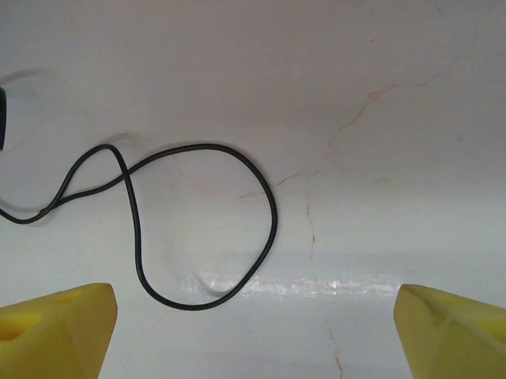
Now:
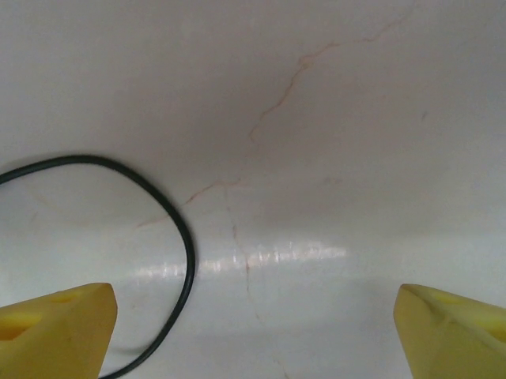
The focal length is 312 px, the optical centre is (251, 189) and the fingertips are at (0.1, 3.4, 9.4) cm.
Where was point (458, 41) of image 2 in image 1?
[487, 89]
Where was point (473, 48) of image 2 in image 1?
[499, 95]
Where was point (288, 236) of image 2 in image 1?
[347, 219]
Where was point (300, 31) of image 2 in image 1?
[372, 76]
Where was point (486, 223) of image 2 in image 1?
out of view
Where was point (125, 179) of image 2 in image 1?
[240, 163]
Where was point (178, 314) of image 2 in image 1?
[256, 268]
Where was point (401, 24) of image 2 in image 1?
[445, 75]
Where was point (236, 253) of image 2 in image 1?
[307, 227]
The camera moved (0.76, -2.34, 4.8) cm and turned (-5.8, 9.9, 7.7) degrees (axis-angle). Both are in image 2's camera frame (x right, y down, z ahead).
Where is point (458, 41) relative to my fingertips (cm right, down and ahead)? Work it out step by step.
Match in image 1: (487, 89)
Lens distortion: small
Without the rotation = (487, 89) rotated by (5.8, -9.9, -7.7) degrees = (403, 40)
Parallax in x = 403 − 458 = -55 px
Pixels from centre = 403 − 251 = 152 px
Depth = (focal length × move right − pixels from centre × move ahead) ÷ parallax = (312 × 0.76 − 152 × 4.8) ÷ (-55) = (237.12 − 729.6) ÷ (-55) = -492.48 ÷ (-55) = 9.0 cm
Right of the camera = (x − centre x) × depth ÷ focal length = (458 − 251) × 9.0 ÷ 312 = 6.0 cm
Down from the camera = (y − centre y) × depth ÷ focal length = (41 − 189) × 9.0 ÷ 312 = -4.3 cm
Offset = (right, down, depth) − fingertips = (6.0, -4.3, 9.0) − (0.1, 3.4, 9.4) = (5.9, -7.7, -0.4) cm
Between the fingers? no
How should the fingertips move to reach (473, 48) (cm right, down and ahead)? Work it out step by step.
Match in image 1: (499, 95)
Lens distortion: small
Without the rotation = (499, 95) rotated by (5.8, -9.9, -7.7) degrees = (413, 45)
Parallax in x = 413 − 473 = -60 px
Pixels from centre = 413 − 251 = 162 px
Depth = (focal length × move right − pixels from centre × move ahead) ÷ parallax = (312 × 0.76 − 162 × 4.8) ÷ (-60) = (237.12 − 777.6) ÷ (-60) = -540.48 ÷ (-60) = 9.0 cm
Right of the camera = (x − centre x) × depth ÷ focal length = (473 − 251) × 9.0 ÷ 312 = 6.4 cm
Down from the camera = (y − centre y) × depth ÷ focal length = (48 − 189) × 9.0 ÷ 312 = -4.1 cm
Offset = (right, down, depth) − fingertips = (6.4, -4.1, 9.0) − (0.1, 3.4, 9.4) = (6.3, -7.5, -0.4) cm
Between the fingers? no
